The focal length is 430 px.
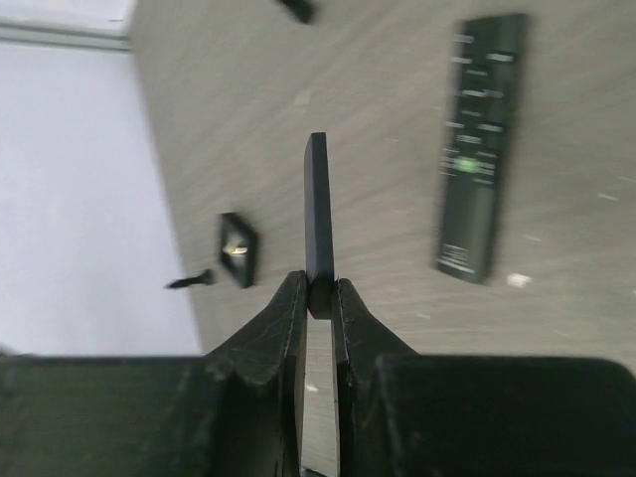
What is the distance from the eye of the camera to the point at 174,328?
787 millimetres

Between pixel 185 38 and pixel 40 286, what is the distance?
1.457 feet

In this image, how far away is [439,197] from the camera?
0.933 feet

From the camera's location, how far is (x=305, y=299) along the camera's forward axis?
0.13 m

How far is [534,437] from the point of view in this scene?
0.099 feet

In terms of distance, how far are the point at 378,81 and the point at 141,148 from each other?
24.12 inches

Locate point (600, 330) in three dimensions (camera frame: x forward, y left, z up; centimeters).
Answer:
(21.8, -14.7, -4.8)

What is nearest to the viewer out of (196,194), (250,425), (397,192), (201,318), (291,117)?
(250,425)

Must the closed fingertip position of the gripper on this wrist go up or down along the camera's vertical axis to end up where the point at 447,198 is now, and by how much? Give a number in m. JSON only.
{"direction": "up", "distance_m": 0.042}

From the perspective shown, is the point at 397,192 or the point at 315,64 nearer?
the point at 397,192

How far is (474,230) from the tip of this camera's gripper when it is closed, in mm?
140

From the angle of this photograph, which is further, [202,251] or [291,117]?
[202,251]

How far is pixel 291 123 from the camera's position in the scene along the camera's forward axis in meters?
0.40

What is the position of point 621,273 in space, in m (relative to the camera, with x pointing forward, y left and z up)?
(0.206, -0.150, -0.017)

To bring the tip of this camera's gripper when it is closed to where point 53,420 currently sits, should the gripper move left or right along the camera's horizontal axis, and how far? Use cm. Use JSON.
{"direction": "left", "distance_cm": 2.0}

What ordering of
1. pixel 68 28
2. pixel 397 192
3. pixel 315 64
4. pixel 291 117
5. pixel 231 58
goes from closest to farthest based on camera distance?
pixel 397 192, pixel 315 64, pixel 291 117, pixel 231 58, pixel 68 28

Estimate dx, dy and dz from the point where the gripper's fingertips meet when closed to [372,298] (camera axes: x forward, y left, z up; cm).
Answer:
(20.7, -4.4, -3.3)

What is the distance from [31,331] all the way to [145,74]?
443mm

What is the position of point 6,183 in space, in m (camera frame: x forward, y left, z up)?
(0.681, 0.488, 0.087)

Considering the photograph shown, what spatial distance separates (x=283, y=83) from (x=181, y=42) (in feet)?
0.83

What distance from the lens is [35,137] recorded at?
714mm

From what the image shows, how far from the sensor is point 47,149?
72.1 centimetres

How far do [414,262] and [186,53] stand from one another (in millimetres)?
438

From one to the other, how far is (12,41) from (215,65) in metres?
0.45

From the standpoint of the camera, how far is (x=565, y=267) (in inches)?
8.92

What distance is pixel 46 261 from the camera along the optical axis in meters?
0.69

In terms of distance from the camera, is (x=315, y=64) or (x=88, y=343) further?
(x=88, y=343)
